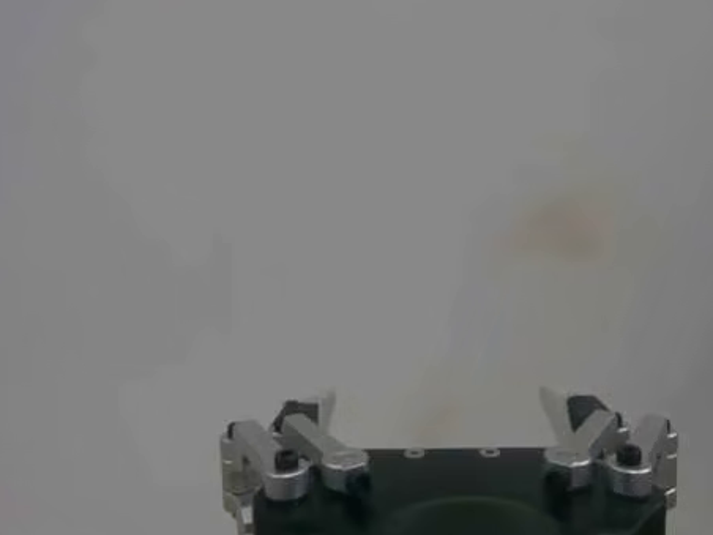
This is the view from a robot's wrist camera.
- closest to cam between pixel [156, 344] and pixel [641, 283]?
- Pixel [641, 283]
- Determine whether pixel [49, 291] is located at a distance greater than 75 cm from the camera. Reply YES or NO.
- NO
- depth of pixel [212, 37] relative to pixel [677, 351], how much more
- 7.5 cm
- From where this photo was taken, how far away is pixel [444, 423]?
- 51.3 cm
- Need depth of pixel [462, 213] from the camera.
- 50.5 cm
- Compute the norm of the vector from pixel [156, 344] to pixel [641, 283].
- 49.5 cm
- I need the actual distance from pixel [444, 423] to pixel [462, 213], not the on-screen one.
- 21.1 cm
